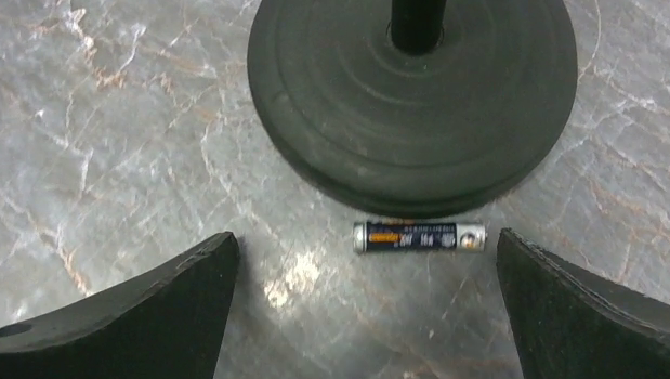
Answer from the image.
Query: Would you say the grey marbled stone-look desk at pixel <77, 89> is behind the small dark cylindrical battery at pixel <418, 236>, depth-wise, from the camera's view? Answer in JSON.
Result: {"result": true}
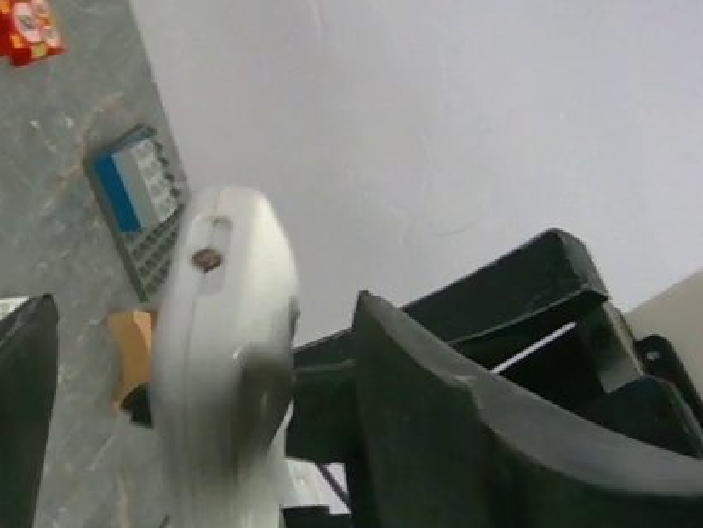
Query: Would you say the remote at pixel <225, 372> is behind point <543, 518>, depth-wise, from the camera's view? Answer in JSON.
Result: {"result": true}
